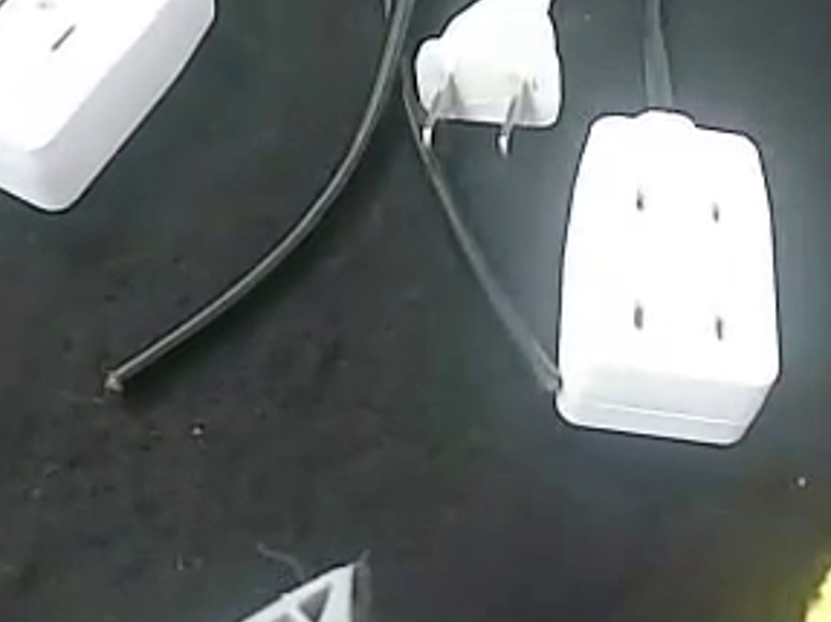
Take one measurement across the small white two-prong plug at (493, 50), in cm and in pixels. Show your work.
Actual size ≈ 2.4 cm
Endpoints: (421, 50), (557, 50)
Apparent size = 557 - 421 = 136 px
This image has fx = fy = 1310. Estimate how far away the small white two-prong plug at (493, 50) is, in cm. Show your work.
Depth = focal length · actual size / apparent size = 1310 · 2.4 / 136 = 23.1 cm
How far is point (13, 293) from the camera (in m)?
0.20
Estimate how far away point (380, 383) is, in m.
0.20
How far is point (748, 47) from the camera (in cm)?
24.8
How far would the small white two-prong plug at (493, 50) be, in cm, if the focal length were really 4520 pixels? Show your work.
Depth = focal length · actual size / apparent size = 4520 · 2.4 / 136 = 79.8 cm
